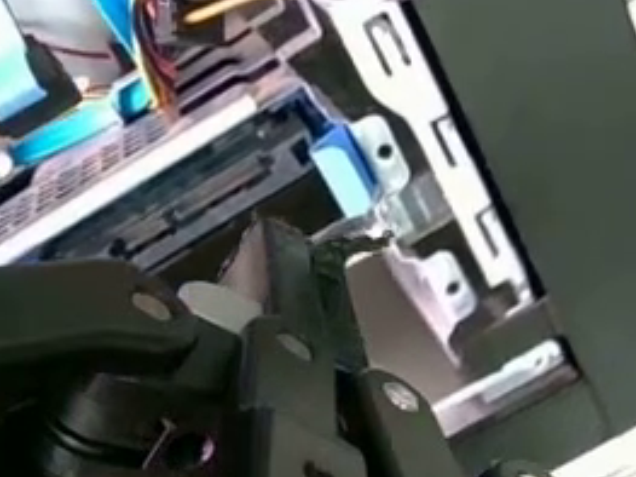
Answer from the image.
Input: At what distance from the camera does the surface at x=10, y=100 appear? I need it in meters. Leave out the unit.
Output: 0.134
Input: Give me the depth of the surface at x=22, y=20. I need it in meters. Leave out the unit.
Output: 0.333
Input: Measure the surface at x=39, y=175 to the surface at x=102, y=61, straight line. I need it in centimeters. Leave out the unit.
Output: 8.4
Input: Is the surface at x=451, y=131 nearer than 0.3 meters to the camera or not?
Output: yes
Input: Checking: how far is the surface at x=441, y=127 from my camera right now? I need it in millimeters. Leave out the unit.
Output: 196
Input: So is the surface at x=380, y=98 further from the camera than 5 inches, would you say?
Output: yes
